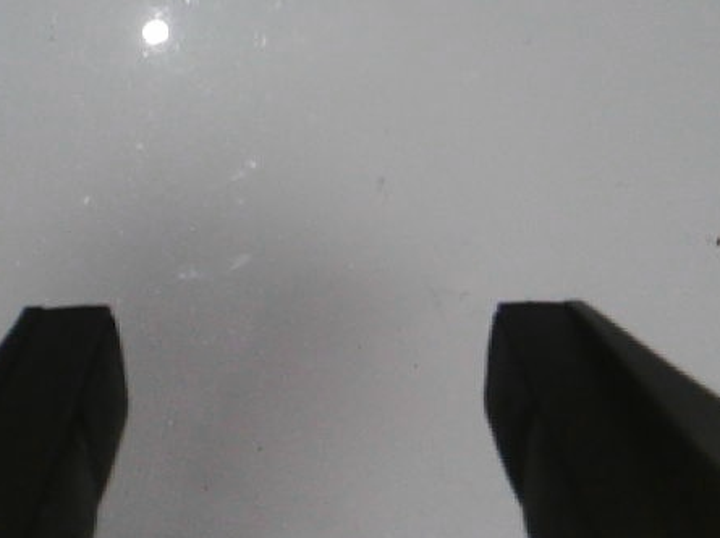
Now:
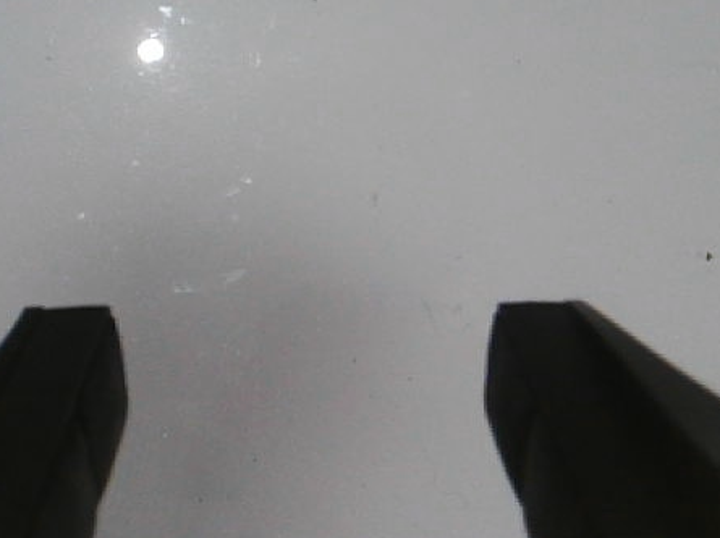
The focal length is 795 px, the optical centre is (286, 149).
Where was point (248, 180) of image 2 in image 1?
[253, 164]
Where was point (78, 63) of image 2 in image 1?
[81, 44]
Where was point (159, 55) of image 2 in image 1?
[164, 36]
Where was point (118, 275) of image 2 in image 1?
[123, 260]
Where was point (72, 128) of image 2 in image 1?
[75, 110]
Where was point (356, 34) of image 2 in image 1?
[364, 15]
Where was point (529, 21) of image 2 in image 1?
[541, 2]
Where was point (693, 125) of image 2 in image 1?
[706, 109]
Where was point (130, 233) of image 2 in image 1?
[134, 217]
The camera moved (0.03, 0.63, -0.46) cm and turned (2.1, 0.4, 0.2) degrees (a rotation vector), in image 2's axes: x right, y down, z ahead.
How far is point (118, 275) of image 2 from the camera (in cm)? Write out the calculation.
In image 1: (123, 260)
Lens distortion: small
With the camera's turn undone = (123, 260) rotated by (-2.1, -0.4, -0.2) degrees = (117, 291)
Disparity in y = 291 − 275 = 16 px
Pixels from centre = 291 − 149 = 142 px
Depth = (focal length × move down − pixels from centre × move ahead) ÷ disparity = (795 × 0.63 − 142 × (-0.46)) ÷ 16 = (500.85 − (-65.32)) ÷ 16 = 566.17 ÷ 16 = 35.4 cm
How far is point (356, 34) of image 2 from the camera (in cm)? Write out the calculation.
In image 1: (364, 15)
Lens distortion: small
With the camera's turn undone = (364, 15) rotated by (-2.1, -0.4, -0.2) degrees = (358, 45)
Disparity in y = 45 − 34 = 11 px
Pixels from centre = 45 − 149 = -104 px
Depth = (focal length × move down − pixels from centre × move ahead) ÷ disparity = (795 × 0.63 − (-104) × (-0.46)) ÷ 11 = (500.85 − 47.84) ÷ 11 = 453.01 ÷ 11 = 41.2 cm
